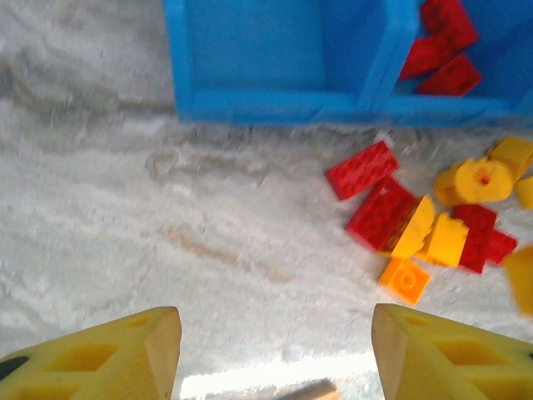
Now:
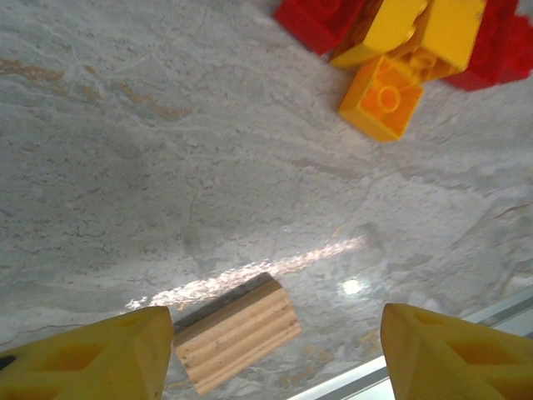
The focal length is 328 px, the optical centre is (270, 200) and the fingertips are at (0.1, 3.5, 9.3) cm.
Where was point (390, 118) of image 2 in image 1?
[409, 293]
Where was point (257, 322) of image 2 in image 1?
out of view
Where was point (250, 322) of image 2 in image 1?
out of view
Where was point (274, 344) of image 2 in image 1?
out of view
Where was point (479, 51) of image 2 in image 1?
[468, 254]
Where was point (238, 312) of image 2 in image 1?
out of view
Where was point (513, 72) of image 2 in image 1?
[497, 263]
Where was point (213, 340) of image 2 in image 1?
out of view
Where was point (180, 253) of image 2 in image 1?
[279, 358]
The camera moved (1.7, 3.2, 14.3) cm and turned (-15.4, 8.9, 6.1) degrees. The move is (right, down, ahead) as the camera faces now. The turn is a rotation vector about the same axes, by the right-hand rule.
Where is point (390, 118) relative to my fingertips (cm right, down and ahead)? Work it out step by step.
In image 1: (409, 293)
Lens distortion: small
Corrected for the turn = (409, 293) rotated by (15.4, -8.9, -6.1) degrees = (352, 189)
Shift in y = 189 - 118 = 71 px
Pixels from centre = 189 - 200 = -11 px
Depth = (focal length * move down - pixels from centre * move ahead) / shift = (328 * 3.2 - (-11) * 14.3) / 71 = (1049.6 - (-157.3)) / 71 = 1206.9 / 71 = 17.0 cm
Right of the camera = (x - centre x) * depth / focal length = (390 - 270) * 17.0 / 328 = 6.2 cm
Down from the camera = (y - centre y) * depth / focal length = (118 - 200) * 17.0 / 328 = -4.2 cm
Offset = (right, down, depth) - fingertips = (6.2, -4.2, 17.0) - (0.1, 3.5, 9.3) = (6.1, -7.7, 7.7) cm
Between the fingers? no
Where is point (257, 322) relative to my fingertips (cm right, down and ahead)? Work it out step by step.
In image 1: out of view, so can't triangulate
Depth by eye: about 16.4 cm
Right of the camera = (x - centre x) * depth / focal length = (257 - 270) * 16.4 / 328 = -0.6 cm
Down from the camera = (y - centre y) * depth / focal length = (322 - 200) * 16.4 / 328 = 6.1 cm
Offset = (right, down, depth) - fingertips = (-0.6, 6.1, 16.4) - (0.1, 3.5, 9.3) = (-0.7, 2.6, 7.1) cm
Between the fingers? no
